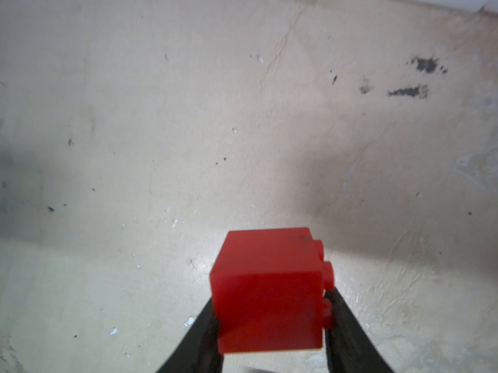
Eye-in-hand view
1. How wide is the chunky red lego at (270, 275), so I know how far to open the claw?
4.3 centimetres.
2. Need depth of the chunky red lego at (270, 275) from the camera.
7.1 centimetres.
